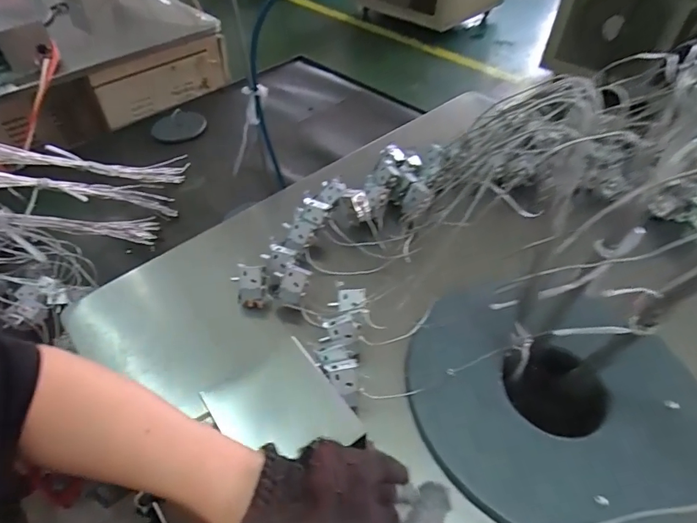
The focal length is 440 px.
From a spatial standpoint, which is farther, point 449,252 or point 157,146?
point 157,146

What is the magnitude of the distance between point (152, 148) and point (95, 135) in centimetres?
15.0

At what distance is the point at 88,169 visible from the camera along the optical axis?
0.784 m

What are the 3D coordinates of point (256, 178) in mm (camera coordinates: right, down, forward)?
(-233, -209, 1090)

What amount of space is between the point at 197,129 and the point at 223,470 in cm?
106.1

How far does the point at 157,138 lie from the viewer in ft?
3.716

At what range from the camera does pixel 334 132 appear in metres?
1.226

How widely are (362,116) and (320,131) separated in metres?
0.128

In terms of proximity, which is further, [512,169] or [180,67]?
[180,67]

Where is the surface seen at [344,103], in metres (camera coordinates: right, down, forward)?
(-0.016, -0.470, 1.315)

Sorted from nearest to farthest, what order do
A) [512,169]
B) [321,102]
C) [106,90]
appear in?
[512,169] → [106,90] → [321,102]

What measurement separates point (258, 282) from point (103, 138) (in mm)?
822

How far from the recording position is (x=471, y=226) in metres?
0.784

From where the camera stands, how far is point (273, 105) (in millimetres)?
1250

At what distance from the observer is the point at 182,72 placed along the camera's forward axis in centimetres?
120.5

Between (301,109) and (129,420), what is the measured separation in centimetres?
112.2

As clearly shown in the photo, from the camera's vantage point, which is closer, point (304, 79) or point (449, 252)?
point (449, 252)

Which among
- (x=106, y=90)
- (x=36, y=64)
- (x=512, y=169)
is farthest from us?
(x=106, y=90)

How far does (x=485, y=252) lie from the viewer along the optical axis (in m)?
0.784

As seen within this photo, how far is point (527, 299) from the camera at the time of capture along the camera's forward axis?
503 mm

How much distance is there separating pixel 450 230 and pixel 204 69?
2.926ft

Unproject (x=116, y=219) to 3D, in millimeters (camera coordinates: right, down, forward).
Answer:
(-448, -82, 809)

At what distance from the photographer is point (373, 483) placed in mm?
328
